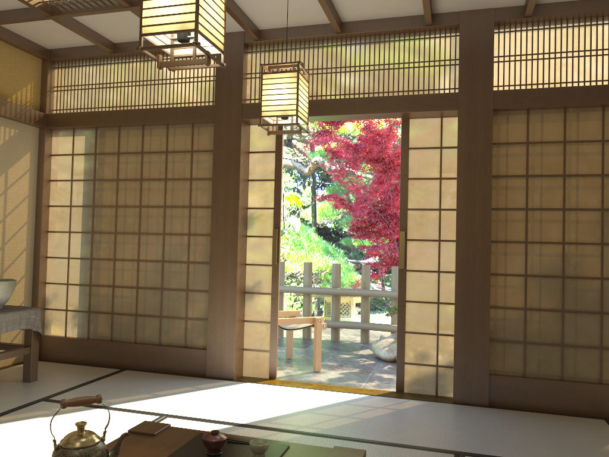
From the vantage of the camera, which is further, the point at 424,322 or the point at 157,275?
the point at 157,275

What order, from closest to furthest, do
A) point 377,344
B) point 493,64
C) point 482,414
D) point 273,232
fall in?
point 482,414
point 493,64
point 273,232
point 377,344

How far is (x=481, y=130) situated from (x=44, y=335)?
172 inches

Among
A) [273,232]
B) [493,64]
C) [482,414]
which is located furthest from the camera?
[273,232]

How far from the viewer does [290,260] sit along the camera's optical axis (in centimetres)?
1059

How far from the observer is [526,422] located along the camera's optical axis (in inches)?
140

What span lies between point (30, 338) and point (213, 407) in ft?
5.54

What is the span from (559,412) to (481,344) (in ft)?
2.34

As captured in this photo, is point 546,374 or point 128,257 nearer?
point 546,374

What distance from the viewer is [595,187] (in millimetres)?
3845

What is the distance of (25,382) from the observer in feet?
13.9

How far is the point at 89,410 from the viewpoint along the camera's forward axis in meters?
3.57

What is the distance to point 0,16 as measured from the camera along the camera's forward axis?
4.28 meters

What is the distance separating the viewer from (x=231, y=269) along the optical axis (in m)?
4.50

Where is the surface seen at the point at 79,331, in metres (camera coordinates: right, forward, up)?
(-2.13, 5.01, -0.98)

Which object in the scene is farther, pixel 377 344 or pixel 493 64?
pixel 377 344

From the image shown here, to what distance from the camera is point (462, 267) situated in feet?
13.1

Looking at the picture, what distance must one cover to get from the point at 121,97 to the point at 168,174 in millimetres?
908

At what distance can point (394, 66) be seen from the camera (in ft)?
14.0

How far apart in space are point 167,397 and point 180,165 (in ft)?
6.64

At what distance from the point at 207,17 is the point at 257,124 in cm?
288

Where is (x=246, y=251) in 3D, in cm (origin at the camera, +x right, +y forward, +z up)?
(-52, 469, -20)

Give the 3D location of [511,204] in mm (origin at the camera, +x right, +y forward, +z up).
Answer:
(1572, 4000, 178)
